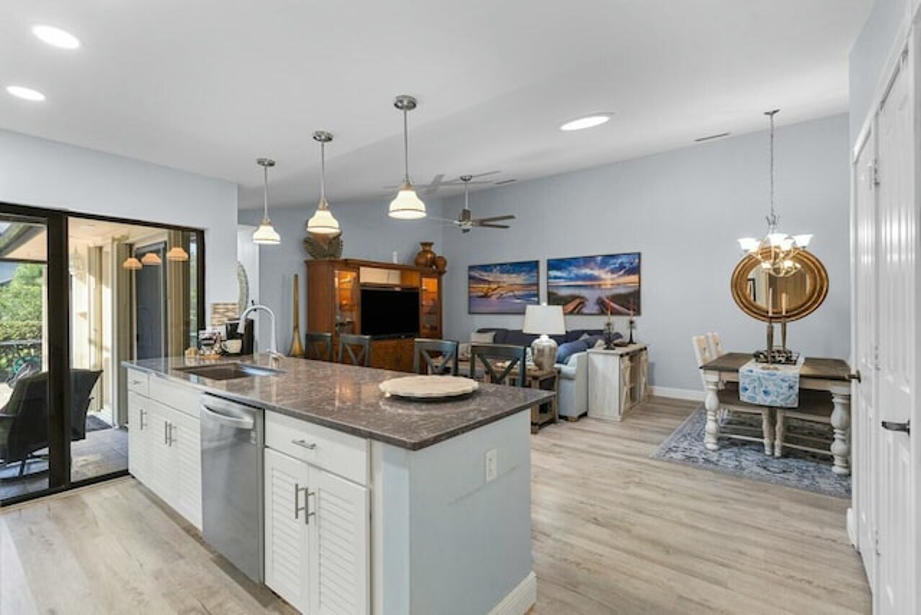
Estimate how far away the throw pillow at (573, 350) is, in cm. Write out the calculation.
Opposite edges: (555, 361), (586, 341)
Real size ≈ 40.7 cm
Size in the image = sqrt((586 - 555)^2 + (361 - 341)^2) = 37 px
Focal length ≈ 450 px
Distance = focal length * real size / size in the image = 450 * 40.7 / 37 = 495.0 cm
